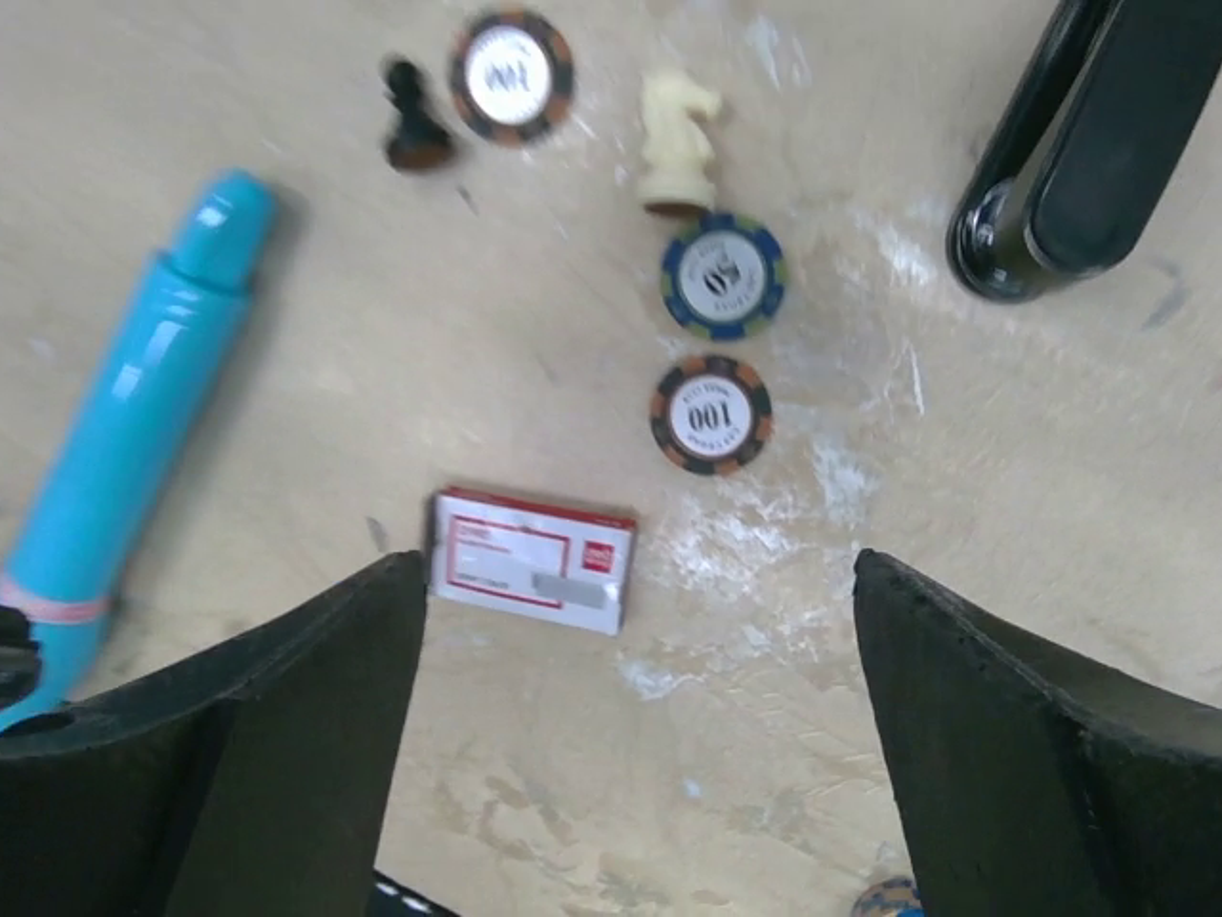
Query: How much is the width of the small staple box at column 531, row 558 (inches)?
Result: 1.6
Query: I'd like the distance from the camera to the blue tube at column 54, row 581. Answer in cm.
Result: 29.2
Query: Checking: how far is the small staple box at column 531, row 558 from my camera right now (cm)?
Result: 28.6
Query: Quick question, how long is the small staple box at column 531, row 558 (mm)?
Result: 71
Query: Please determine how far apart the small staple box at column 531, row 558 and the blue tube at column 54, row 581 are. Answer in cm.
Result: 17.1
